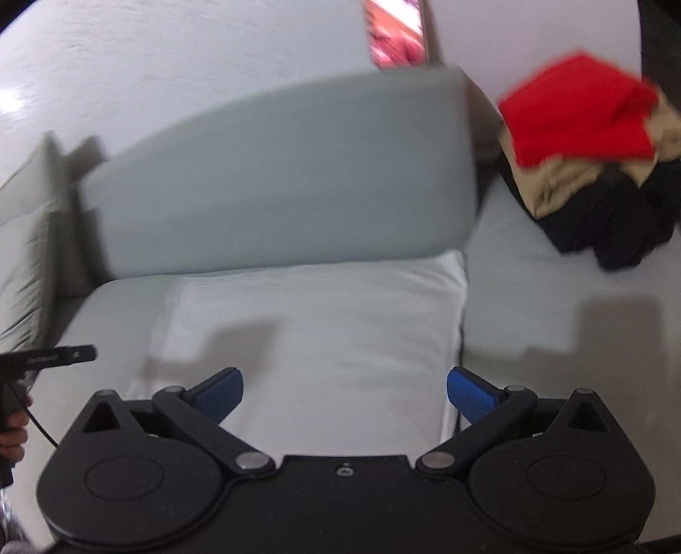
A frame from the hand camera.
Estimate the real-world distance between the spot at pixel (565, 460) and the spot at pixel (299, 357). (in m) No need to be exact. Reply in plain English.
The distance of the spot at pixel (565, 460) from the spot at pixel (299, 357) is about 0.30 meters.
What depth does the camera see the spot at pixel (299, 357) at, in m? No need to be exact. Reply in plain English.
The depth of the spot at pixel (299, 357) is 0.33 meters.
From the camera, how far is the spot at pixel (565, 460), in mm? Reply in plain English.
The spot at pixel (565, 460) has a depth from the camera of 48 millimeters.
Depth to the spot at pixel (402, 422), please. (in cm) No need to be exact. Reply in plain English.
In camera coordinates, the spot at pixel (402, 422) has a depth of 26 centimeters.
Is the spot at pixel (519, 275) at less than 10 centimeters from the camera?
no
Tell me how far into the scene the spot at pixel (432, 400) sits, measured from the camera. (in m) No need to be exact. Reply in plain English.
Measured from the camera, the spot at pixel (432, 400) is 0.27 meters away.
